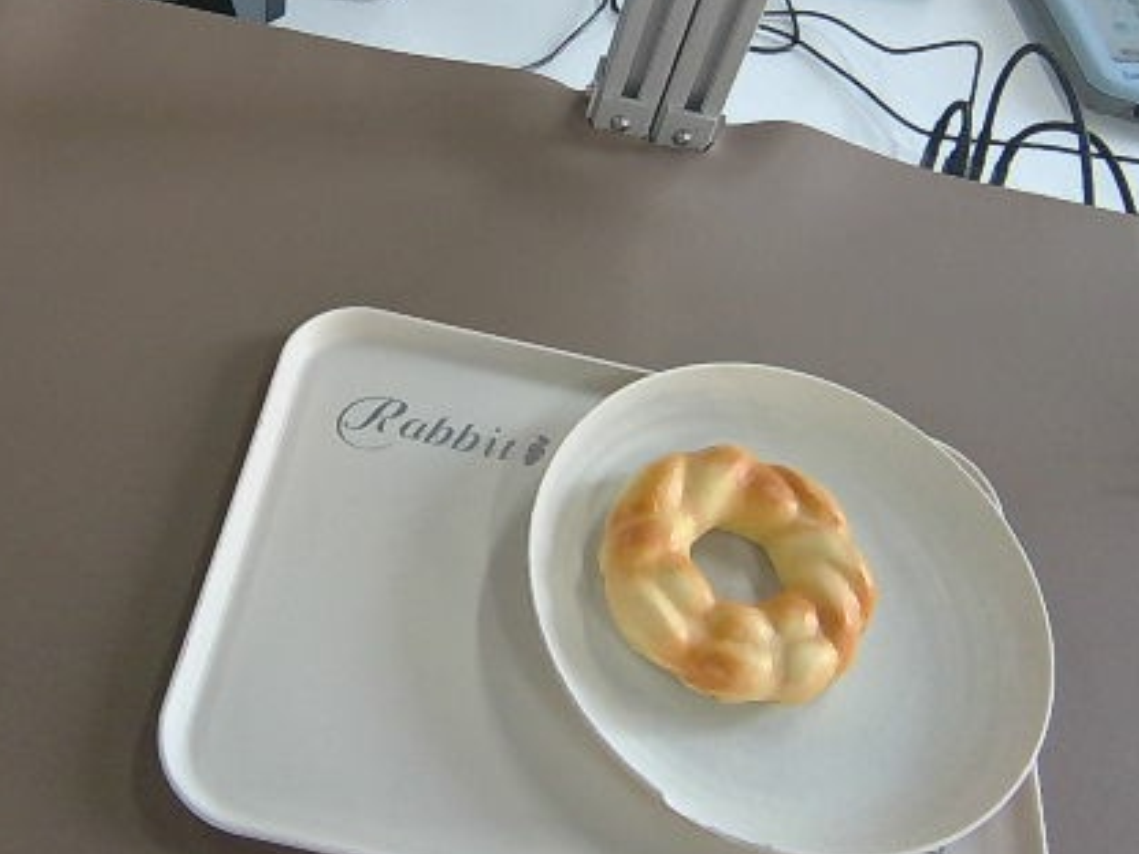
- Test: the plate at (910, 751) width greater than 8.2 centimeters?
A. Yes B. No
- A. Yes
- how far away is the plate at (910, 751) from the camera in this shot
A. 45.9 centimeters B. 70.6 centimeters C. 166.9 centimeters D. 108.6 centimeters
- A. 45.9 centimeters
